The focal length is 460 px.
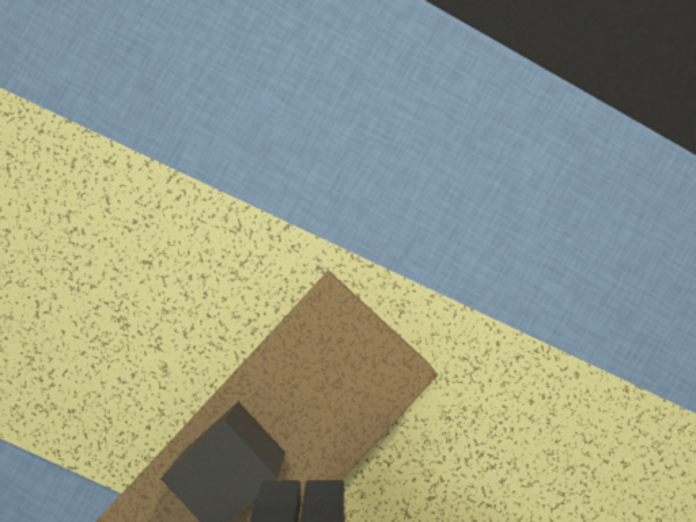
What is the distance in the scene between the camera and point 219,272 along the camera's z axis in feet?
0.99

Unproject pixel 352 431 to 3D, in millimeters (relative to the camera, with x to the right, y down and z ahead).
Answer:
(3, 98, 266)

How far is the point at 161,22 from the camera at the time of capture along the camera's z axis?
0.990 ft

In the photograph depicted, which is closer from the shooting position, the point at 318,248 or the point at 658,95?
the point at 318,248

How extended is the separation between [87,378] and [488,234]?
278 millimetres

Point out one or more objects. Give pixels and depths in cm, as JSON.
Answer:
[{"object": "block", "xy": [224, 466], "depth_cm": 23.4}, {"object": "box", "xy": [301, 398], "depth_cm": 26.6}]

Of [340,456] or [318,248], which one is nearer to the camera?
[340,456]

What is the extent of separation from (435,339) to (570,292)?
0.310 ft

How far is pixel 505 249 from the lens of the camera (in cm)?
30.6

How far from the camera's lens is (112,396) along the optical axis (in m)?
0.30

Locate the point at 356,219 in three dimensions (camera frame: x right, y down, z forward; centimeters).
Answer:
(0.6, -2.7, 30.4)

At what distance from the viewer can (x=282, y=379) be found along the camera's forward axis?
0.27 m

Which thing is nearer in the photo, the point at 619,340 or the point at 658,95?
the point at 619,340

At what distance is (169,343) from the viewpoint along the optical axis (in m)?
0.30

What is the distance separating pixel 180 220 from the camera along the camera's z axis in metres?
0.30

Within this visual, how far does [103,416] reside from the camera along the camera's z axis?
30.2 centimetres

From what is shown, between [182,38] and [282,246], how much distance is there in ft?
0.49

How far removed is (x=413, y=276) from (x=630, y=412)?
16.8 centimetres
